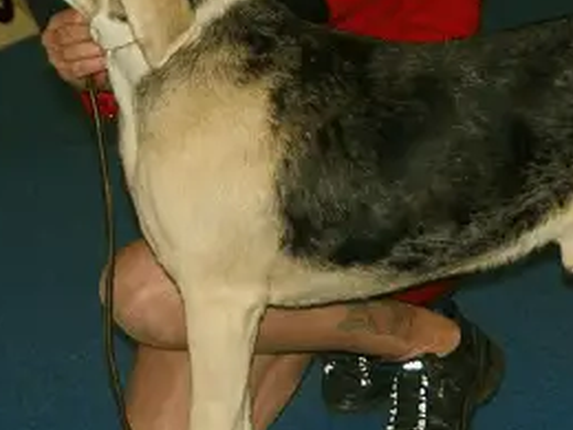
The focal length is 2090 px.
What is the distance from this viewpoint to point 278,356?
4.79 metres

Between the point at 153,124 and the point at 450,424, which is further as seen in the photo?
the point at 450,424

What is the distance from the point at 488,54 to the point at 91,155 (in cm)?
348

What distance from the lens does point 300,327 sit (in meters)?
4.57

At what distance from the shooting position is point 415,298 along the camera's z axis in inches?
192

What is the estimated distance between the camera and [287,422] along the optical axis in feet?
16.3

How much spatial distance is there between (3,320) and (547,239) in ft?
6.49

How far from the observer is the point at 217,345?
3.89 m

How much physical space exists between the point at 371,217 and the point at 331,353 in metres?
1.01

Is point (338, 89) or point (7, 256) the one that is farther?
point (7, 256)

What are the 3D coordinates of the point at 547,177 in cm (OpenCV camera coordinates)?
(50, -7, 396)

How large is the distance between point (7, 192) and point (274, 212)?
3090mm

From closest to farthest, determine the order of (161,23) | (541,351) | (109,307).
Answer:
1. (161,23)
2. (109,307)
3. (541,351)

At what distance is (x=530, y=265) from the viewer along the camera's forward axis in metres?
6.05

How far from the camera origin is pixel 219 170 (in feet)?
12.6

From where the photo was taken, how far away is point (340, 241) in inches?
155

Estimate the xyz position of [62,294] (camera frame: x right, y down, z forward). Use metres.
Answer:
(-0.62, 0.22, 5.80)

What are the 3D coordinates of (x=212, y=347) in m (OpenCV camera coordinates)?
(-0.14, 0.25, 3.89)

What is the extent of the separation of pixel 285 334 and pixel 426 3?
782mm

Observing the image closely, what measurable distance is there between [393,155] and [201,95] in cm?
38

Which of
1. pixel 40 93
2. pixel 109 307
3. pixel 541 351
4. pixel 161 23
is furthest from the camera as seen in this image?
pixel 40 93

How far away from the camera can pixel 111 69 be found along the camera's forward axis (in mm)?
3959

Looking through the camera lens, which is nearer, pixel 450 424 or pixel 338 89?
pixel 338 89
